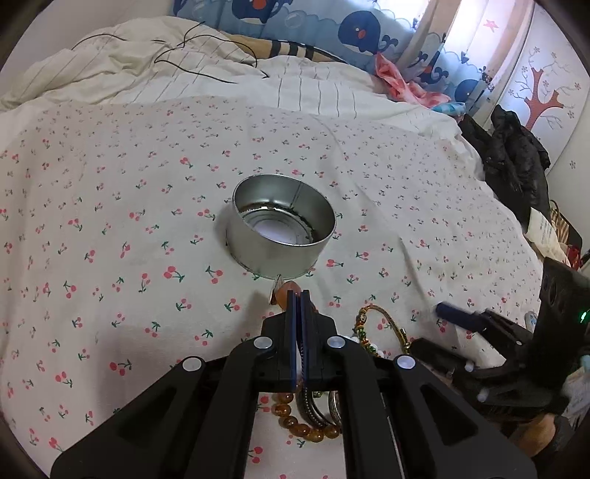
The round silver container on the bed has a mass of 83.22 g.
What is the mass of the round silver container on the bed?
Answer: 83.22 g
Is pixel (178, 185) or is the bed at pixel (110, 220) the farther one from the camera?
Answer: Pixel (178, 185) sits farther back.
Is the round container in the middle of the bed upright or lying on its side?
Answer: upright
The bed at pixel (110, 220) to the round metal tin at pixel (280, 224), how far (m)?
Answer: Around 0.186 metres, point to point.
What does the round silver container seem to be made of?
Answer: It seems to be made of shiny metal.
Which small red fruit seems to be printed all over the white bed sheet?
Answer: cherries
